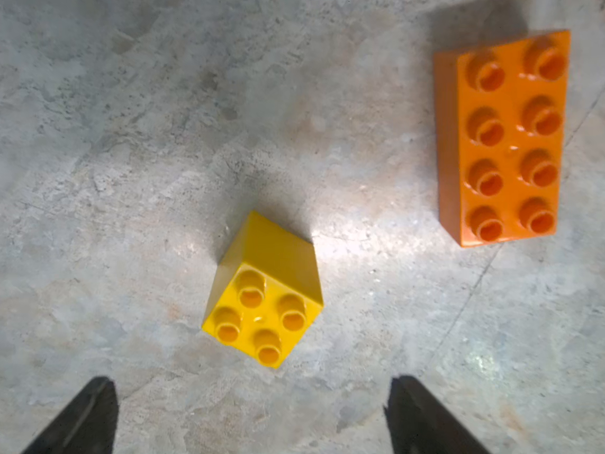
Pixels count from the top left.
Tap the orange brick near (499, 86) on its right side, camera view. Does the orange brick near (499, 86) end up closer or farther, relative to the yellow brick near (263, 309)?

closer

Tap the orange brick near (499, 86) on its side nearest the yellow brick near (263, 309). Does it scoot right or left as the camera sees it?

right

